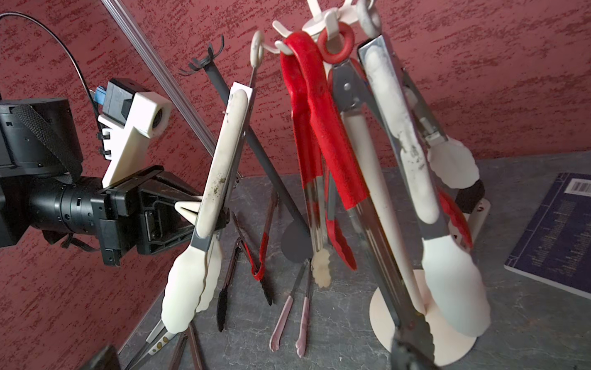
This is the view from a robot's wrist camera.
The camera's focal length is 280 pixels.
Report the depth value at point [264, 326]. Answer in cm.
Somewhere near 52.9 cm.
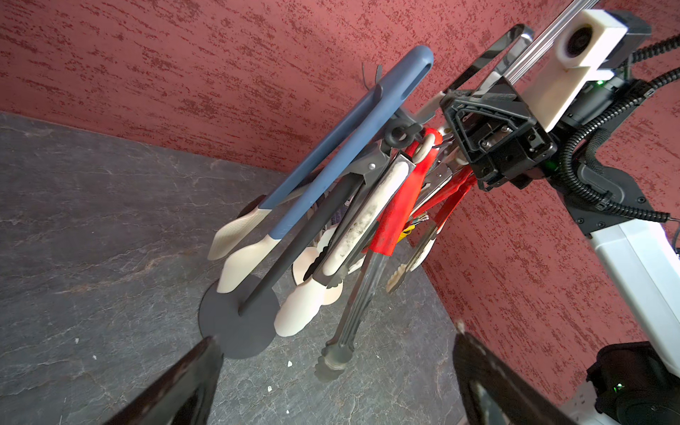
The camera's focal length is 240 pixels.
Report the depth value at point [242, 74]. Answer in cm.
Somewhere near 49.0 cm.
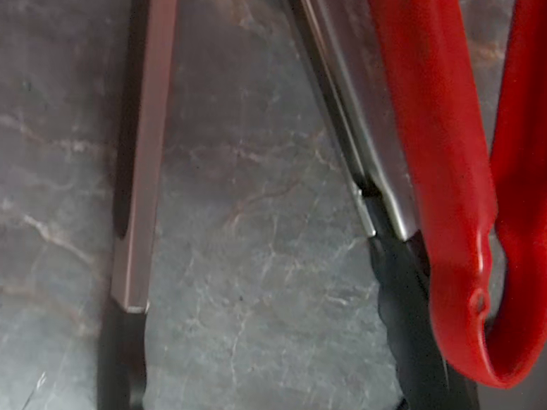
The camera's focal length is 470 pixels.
Report the depth value at point [45, 345]. Answer in cm.
Somewhere near 13.4 cm.
